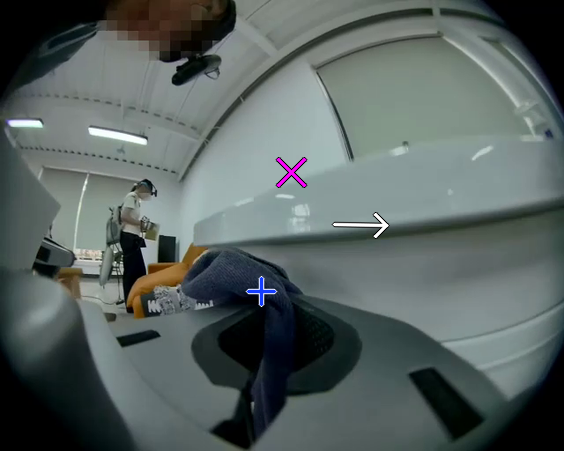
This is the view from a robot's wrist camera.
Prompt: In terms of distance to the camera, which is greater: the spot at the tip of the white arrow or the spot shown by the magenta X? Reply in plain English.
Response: Probably the spot shown by the magenta X.

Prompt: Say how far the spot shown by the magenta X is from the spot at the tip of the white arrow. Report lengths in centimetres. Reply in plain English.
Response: ~76.5 centimetres

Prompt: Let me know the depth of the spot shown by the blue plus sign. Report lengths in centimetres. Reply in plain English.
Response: 8.9 centimetres.

